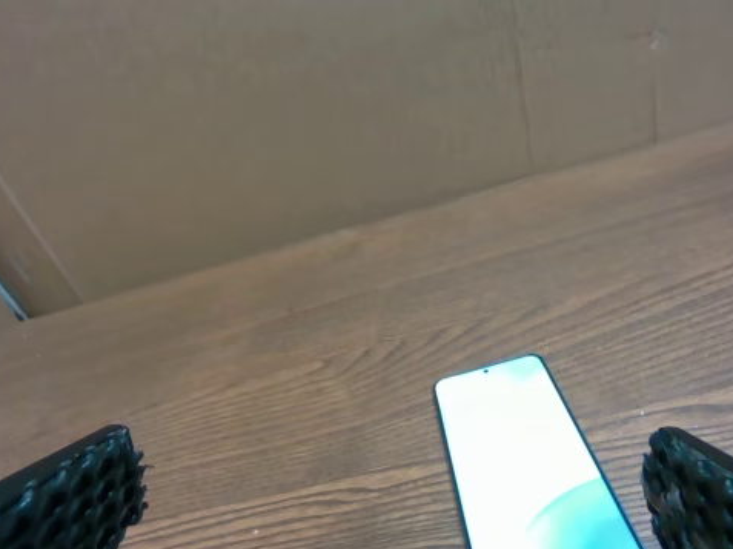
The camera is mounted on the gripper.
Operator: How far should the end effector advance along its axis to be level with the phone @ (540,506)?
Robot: Something like 10.4 centimeters.
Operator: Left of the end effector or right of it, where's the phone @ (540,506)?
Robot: Confirmed: right.
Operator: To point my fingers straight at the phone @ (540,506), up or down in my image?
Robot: It's down.
